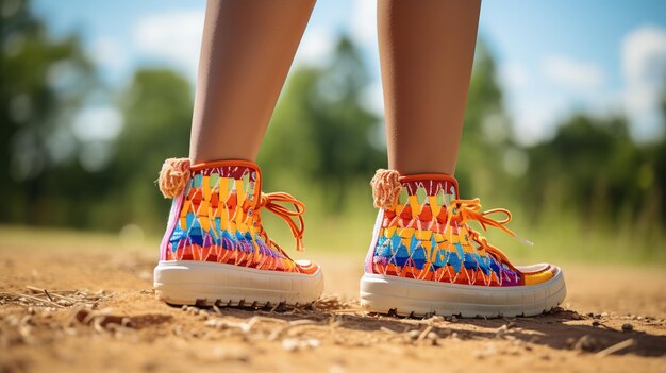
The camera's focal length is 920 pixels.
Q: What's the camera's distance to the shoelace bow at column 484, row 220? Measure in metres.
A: 1.164 metres
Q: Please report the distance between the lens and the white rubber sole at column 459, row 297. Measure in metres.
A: 1.103 metres
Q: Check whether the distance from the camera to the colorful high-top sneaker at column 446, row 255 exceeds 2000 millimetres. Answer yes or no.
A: no
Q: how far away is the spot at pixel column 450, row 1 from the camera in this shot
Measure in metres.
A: 1.081 metres
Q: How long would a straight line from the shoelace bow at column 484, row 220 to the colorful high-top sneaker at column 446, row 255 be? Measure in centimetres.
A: 8.8 centimetres
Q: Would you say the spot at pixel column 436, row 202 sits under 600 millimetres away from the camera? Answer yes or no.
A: no
